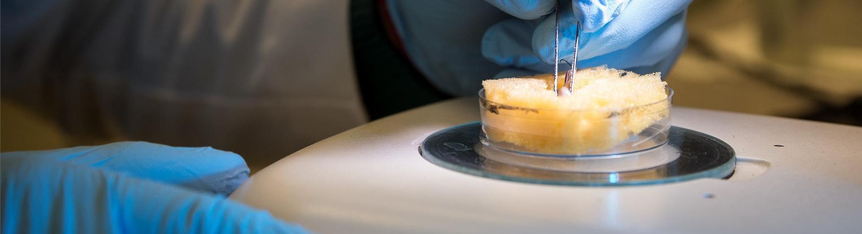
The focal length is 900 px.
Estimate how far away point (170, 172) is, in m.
0.292
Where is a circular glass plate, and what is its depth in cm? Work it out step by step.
Location: (584, 171)
Endpoints: (419, 150), (735, 163)
Size in pixels = sqrt((735 - 419)**2 + (163 - 150)**2) = 316 px
Real size ~ 9.5 cm
Depth = focal length * real size / size in pixels = 900 * 9.5 / 316 = 27.1 cm
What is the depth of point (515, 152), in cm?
28.2
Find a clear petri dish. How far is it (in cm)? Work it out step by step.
Location: (575, 129)
Endpoints: (482, 129), (670, 126)
Size in pixels = sqrt((670 - 482)**2 + (129 - 126)**2) = 188 px
Real size ~ 5.7 cm
Depth = focal length * real size / size in pixels = 900 * 5.7 / 188 = 27.3 cm
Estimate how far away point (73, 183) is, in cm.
26.6
